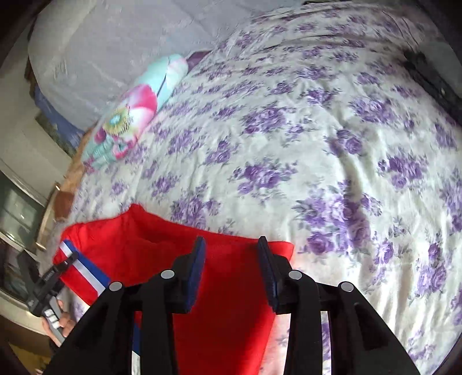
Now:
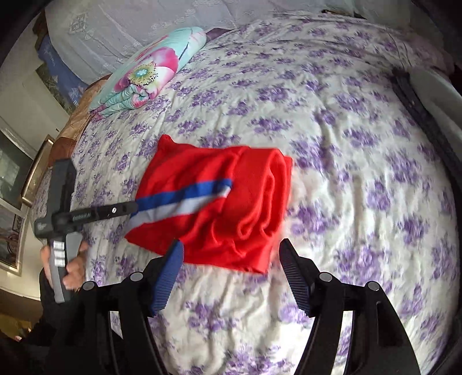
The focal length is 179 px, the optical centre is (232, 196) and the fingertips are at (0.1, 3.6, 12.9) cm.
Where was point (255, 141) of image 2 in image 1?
[240, 209]
